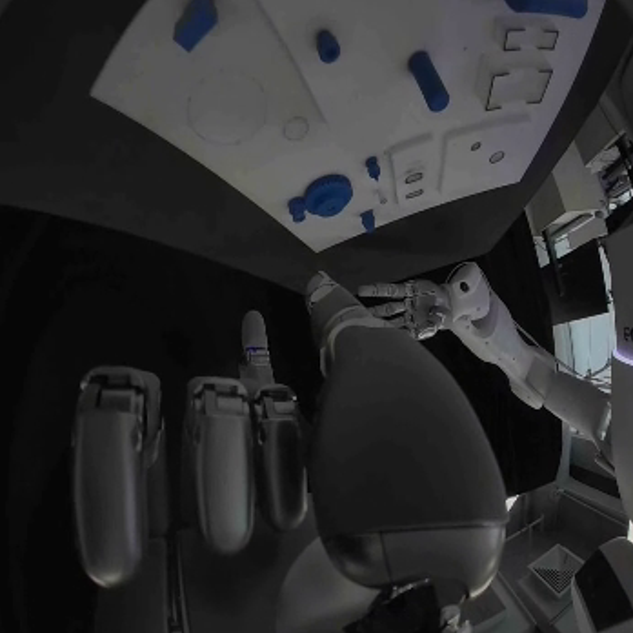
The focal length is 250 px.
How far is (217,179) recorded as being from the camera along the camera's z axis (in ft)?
0.752

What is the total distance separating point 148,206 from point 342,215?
26.3 cm

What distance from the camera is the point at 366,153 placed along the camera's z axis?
0.248 metres

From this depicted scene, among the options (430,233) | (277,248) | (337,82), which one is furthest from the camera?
(430,233)

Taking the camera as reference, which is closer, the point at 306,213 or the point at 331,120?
the point at 331,120

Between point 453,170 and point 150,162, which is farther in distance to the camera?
point 453,170

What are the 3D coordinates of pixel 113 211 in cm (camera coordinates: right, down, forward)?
(-21.8, -10.0, 20.3)

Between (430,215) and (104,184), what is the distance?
47.7 centimetres

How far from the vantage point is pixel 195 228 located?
29.1cm

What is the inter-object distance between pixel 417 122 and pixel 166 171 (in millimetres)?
249

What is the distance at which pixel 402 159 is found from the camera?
0.253 metres

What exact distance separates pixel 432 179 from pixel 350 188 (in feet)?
0.403

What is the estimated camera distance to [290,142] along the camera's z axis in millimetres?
213

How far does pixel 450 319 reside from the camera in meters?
0.420

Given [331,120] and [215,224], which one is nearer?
[331,120]

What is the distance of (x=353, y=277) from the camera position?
0.669 metres

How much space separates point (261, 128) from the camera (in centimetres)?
18.9

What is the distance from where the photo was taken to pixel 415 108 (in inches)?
7.68

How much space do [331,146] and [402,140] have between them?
0.260ft

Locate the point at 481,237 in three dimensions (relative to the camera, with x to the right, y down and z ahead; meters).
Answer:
(0.431, -0.177, 0.555)

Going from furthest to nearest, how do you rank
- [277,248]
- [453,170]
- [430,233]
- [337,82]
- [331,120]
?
[430,233], [277,248], [453,170], [331,120], [337,82]

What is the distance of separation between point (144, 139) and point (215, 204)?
0.369 ft

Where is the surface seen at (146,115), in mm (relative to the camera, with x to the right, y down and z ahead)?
(-124, -126, 135)
